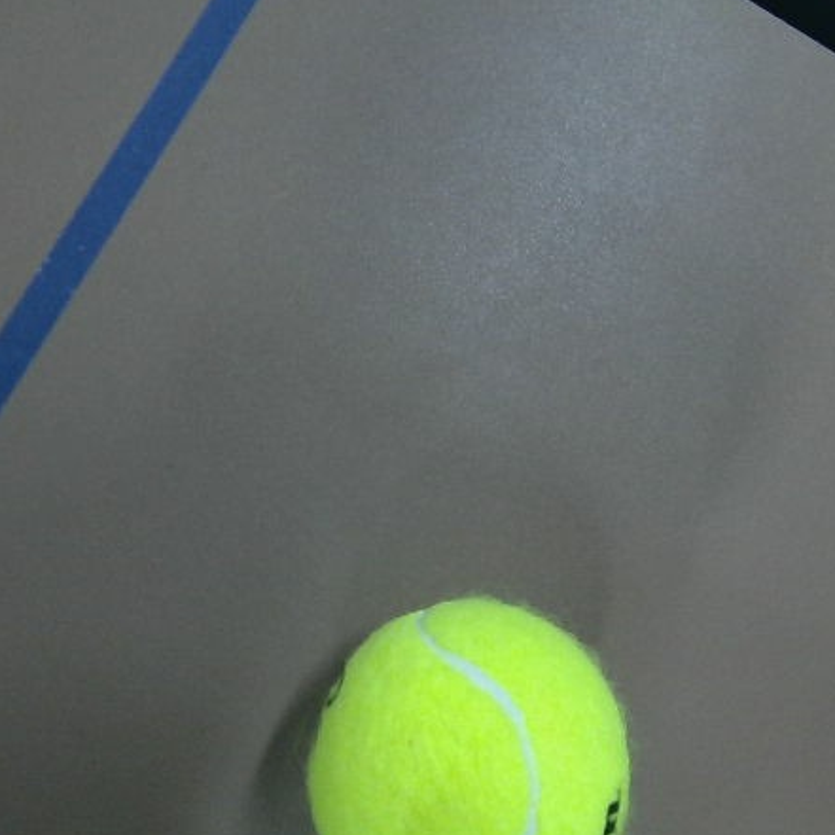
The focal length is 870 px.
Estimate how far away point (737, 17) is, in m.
0.241
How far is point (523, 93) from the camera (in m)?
0.226
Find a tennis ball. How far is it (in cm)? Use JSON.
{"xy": [474, 743], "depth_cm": 14.9}
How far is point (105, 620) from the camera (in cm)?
19.5
